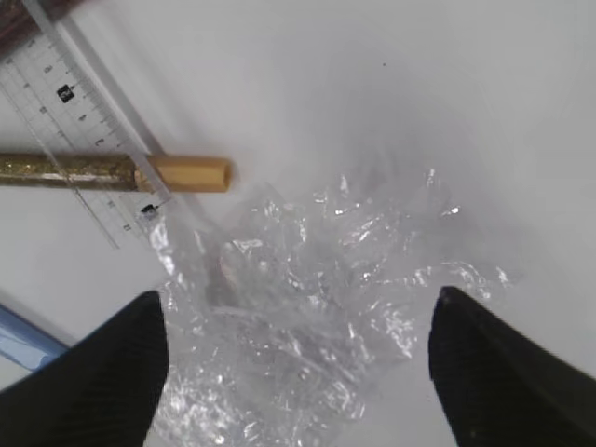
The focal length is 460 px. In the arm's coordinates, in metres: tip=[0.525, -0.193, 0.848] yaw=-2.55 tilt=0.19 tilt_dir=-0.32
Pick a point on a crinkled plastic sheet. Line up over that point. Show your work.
Crinkled plastic sheet: pixel (291, 304)
Spot straight below the gripper: (311, 227)
Offset right in the picture ≈ -0.009 m
Offset up in the picture ≈ -0.034 m
Picture right, in the arm's axes = (cos(yaw), sin(yaw)) = (cos(-2.55), sin(-2.55)) = (-0.830, -0.558)
Picture up, in the arm's axes = (-sin(yaw), cos(yaw)) = (0.558, -0.830)
Move = offset right × picture right + offset up × picture up = -0.009 × (-0.830, -0.558) + (-0.034) × (0.558, -0.830) = (-0.012, 0.033) m
Goal = tip + move = (0.525, -0.193) + (-0.012, 0.033) = (0.513, -0.160) m
Distance to move = √((-0.012)² + 0.033²) = 0.035 m
Already lined up (within 0.02 m)? 0.035 ≥ 0.02, so no
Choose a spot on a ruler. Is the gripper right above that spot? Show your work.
Ruler: pixel (60, 104)
Spot straight below the gripper: (311, 227)
Offset right in the picture ≈ -0.094 m
Offset up in the picture ≈ 0.047 m
Picture right, in the arm's axes = (cos(yaw), sin(yaw)) = (cos(-2.55), sin(-2.55)) = (-0.830, -0.558)
Picture up, in the arm's axes = (-sin(yaw), cos(yaw)) = (0.558, -0.830)
Move = offset right × picture right + offset up × picture up = -0.094 × (-0.830, -0.558) + 0.047 × (0.558, -0.830) = (0.104, 0.013) m
Goal = tip + move = (0.525, -0.193) + (0.104, 0.013) = (0.629, -0.180) m
Distance to move = √(0.104² + 0.013²) = 0.105 m
Lined up (within 0.02 m)? 0.105 ≥ 0.02, so no
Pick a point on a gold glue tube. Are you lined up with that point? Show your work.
Gold glue tube: pixel (184, 174)
Spot straight below the gripper: (311, 227)
Offset right in the picture ≈ -0.048 m
Offset up in the picture ≈ 0.022 m
Picture right, in the arm's axes = (cos(yaw), sin(yaw)) = (cos(-2.55), sin(-2.55)) = (-0.830, -0.558)
Picture up, in the arm's axes = (-sin(yaw), cos(yaw)) = (0.558, -0.830)
Move = offset right × picture right + offset up × picture up = -0.048 × (-0.830, -0.558) + 0.022 × (0.558, -0.830) = (0.052, 0.009) m
Goal = tip + move = (0.525, -0.193) + (0.052, 0.009) = (0.577, -0.184) m
Distance to move = √(0.052² + 0.009²) = 0.053 m
Lined up (within 0.02 m)? 0.053 ≥ 0.02, so no
